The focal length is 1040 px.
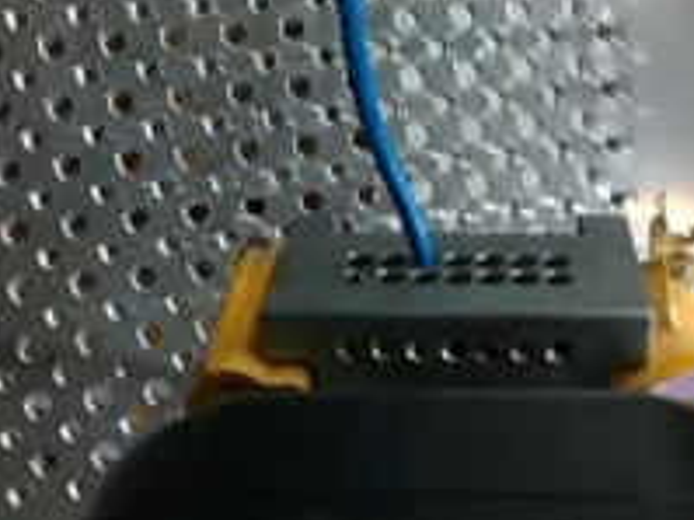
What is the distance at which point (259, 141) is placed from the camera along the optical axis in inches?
14.47

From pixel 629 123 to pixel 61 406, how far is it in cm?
22.4

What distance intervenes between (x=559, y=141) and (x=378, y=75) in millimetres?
69

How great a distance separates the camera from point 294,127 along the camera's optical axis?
1.205 ft

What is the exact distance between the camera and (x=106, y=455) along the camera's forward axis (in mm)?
381

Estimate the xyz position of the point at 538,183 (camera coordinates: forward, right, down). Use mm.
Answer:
(371, 69, -28)

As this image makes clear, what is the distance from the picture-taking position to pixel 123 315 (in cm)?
37.4

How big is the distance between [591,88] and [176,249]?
0.158 metres

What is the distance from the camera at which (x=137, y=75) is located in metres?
0.365

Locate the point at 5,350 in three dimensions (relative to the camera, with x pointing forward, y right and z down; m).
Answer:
(0.374, -0.116, 0.031)

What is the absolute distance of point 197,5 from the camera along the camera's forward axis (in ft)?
1.197

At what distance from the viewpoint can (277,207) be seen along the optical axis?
37.0 centimetres

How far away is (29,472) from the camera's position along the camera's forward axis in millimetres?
378

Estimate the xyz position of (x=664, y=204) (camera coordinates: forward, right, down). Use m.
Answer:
(0.372, 0.116, -0.020)

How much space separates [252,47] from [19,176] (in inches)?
3.57

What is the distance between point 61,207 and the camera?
369 millimetres

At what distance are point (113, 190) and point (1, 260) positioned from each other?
4.4cm

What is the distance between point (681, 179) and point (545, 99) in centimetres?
5.8
